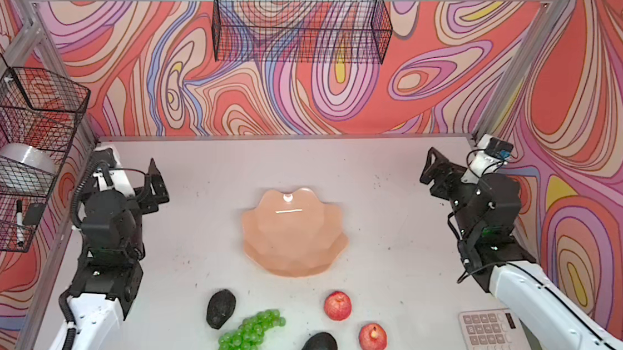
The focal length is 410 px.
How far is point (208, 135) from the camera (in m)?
1.275
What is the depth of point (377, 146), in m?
1.231
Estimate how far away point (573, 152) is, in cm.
90.0
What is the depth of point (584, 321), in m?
0.483
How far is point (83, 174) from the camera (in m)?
1.196
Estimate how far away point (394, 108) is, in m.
1.204
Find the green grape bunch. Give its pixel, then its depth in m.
(236, 348), 0.798 m
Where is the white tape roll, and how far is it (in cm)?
(18, 168), 70.9 cm
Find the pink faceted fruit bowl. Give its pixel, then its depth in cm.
(297, 233), 100.5 cm
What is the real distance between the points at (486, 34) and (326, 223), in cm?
62.9
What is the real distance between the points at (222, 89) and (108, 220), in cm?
67.7
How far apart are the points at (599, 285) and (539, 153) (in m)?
0.335
